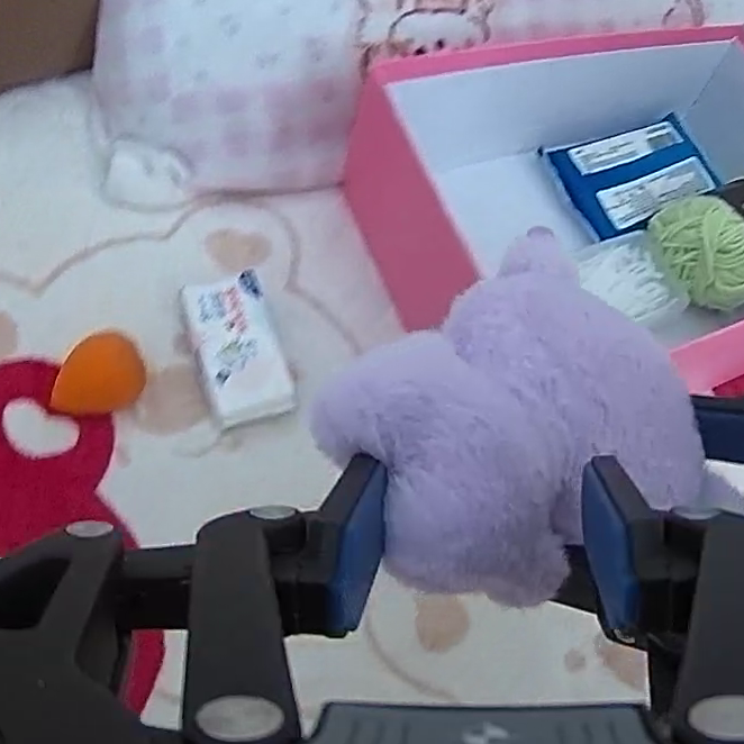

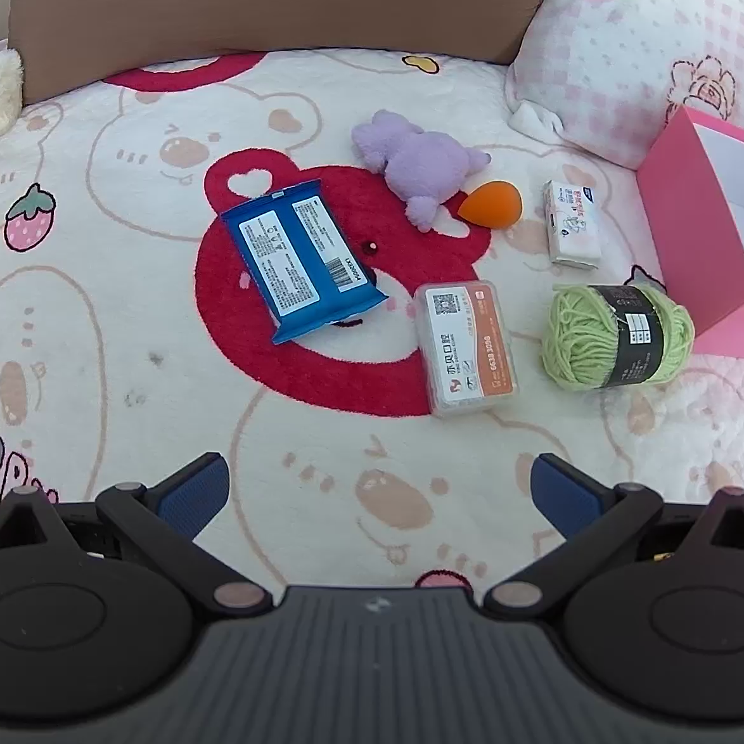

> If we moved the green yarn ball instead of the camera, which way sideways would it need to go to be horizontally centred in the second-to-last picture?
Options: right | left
left
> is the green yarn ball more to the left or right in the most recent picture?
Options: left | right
right
